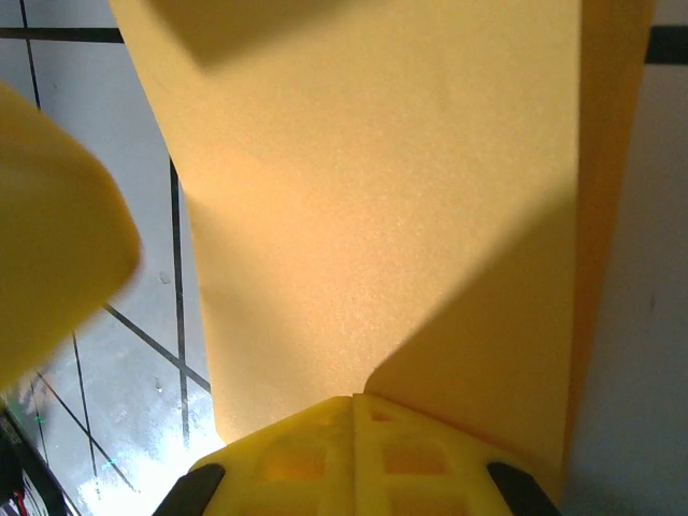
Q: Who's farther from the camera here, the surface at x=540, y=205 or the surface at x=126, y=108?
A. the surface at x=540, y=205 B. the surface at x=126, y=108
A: B
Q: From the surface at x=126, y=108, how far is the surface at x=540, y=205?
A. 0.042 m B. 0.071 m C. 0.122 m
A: C
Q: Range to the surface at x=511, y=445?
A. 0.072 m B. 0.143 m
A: A
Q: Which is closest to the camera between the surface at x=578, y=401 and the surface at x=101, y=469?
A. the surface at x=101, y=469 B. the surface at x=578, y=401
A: B
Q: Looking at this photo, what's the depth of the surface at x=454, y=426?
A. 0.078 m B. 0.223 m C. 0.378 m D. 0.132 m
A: A
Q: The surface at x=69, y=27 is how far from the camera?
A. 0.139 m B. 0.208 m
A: A
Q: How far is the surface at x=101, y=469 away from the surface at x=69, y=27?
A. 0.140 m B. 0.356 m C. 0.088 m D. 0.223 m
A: D
